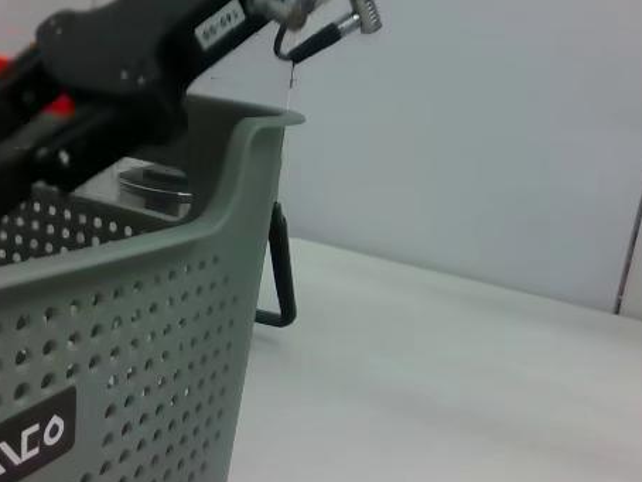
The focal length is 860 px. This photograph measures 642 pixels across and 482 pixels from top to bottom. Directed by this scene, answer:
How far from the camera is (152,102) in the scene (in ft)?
1.185

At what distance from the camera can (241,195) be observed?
0.319m

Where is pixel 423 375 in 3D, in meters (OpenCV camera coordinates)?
(0.073, 0.096, 0.619)

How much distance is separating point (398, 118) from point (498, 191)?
0.430ft

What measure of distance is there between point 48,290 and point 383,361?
427 millimetres

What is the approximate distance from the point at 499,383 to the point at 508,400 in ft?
0.094

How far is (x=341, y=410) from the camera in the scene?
541 millimetres

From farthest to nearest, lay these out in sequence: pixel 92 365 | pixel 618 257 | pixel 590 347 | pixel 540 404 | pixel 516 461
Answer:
pixel 618 257 → pixel 590 347 → pixel 540 404 → pixel 516 461 → pixel 92 365

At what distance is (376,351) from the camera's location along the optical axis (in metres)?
0.654

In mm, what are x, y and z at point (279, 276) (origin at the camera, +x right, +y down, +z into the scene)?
(-30, 26, 619)

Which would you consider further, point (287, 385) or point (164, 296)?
point (287, 385)

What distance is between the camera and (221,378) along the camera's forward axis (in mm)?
351

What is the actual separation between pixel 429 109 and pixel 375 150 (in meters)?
0.073

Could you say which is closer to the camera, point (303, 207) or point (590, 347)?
point (590, 347)

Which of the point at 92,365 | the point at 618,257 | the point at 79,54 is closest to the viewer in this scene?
the point at 92,365

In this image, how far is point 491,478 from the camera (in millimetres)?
484

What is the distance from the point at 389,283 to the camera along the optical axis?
848mm

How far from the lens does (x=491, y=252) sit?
906 millimetres

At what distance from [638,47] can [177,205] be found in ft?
1.592

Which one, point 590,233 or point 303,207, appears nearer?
point 590,233

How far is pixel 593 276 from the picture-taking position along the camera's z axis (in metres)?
0.869

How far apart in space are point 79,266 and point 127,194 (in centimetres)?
35.9

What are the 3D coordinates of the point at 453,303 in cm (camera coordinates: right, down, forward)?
(12.3, 5.8, 81.2)
